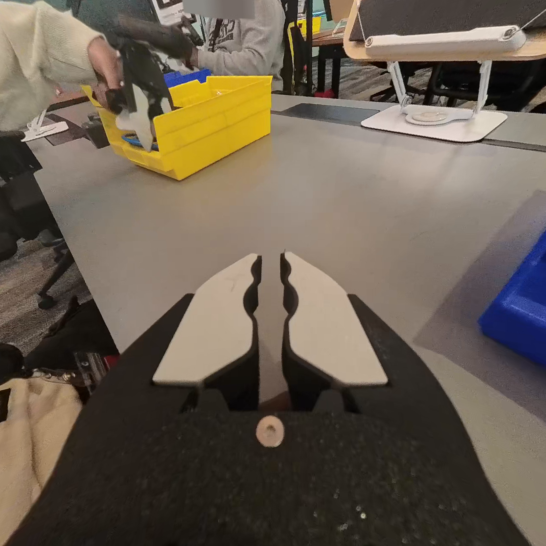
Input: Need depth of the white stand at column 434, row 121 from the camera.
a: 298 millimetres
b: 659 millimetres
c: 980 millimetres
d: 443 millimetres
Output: d
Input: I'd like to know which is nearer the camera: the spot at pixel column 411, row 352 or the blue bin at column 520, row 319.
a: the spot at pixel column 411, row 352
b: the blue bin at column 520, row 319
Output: a
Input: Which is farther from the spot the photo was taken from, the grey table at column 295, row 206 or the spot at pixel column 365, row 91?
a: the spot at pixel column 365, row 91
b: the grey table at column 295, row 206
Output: a
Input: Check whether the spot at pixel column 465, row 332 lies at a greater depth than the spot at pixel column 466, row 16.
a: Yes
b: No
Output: b
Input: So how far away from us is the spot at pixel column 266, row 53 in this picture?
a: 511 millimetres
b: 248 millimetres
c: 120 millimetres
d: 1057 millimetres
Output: d
